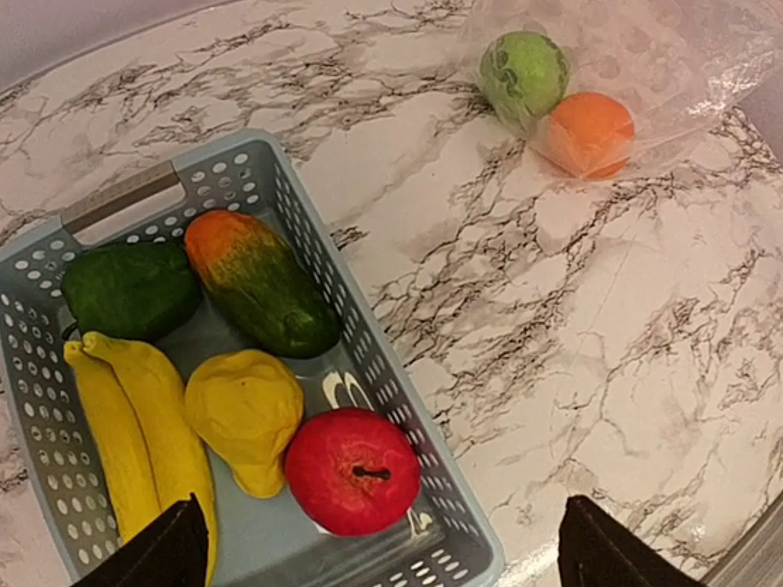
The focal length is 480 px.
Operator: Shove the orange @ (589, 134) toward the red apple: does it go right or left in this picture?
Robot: Left.
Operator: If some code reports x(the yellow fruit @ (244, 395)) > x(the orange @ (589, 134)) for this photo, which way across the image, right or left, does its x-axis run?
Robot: Left.
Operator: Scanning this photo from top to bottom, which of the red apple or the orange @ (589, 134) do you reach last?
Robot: The red apple.
